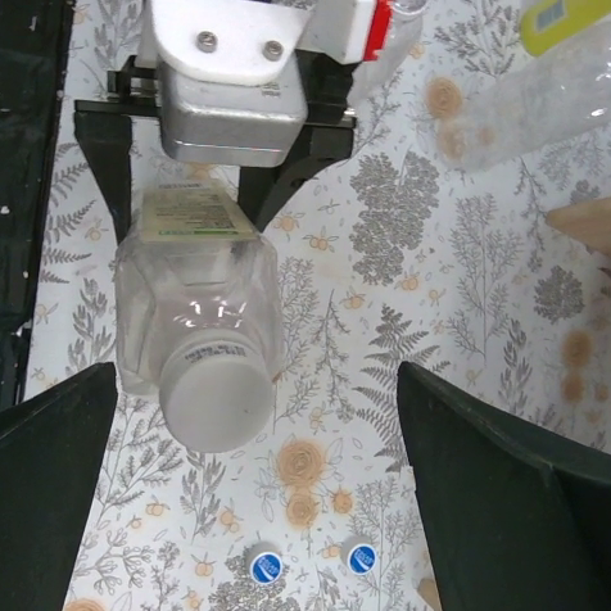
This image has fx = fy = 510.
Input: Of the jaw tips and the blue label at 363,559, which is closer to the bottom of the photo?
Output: The blue label at 363,559.
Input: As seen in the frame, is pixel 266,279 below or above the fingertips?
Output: Above.
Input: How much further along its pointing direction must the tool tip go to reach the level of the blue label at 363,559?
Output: Approximately 36 mm.
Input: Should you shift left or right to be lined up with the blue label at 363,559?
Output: Right.
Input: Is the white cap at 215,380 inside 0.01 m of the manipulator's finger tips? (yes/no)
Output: No.
